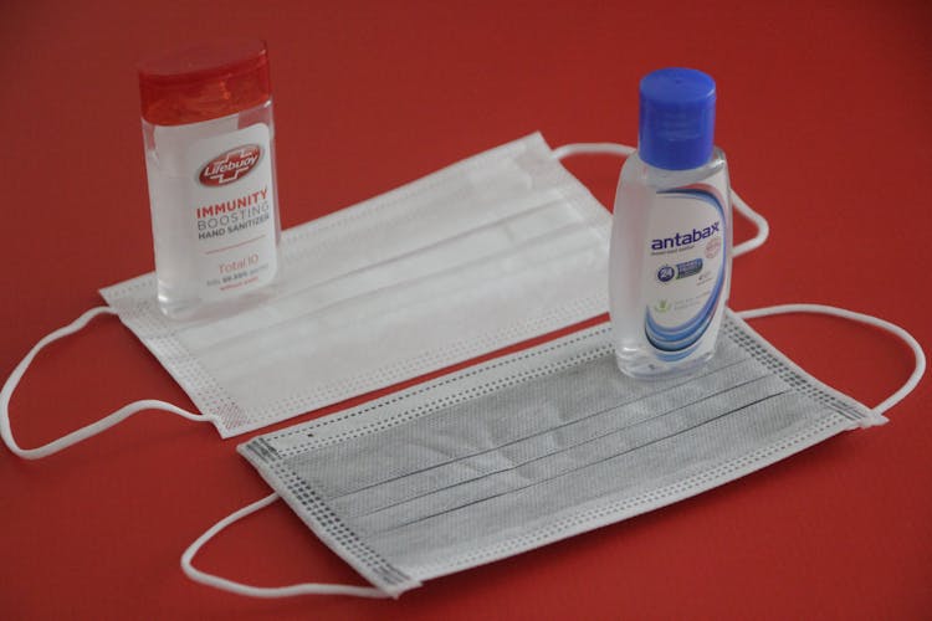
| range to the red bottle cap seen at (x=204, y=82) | 29.1 inches |
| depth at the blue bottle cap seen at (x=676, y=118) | 27.0 inches |
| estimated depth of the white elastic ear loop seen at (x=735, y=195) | 33.0 inches |
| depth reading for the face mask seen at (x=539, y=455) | 27.9 inches |
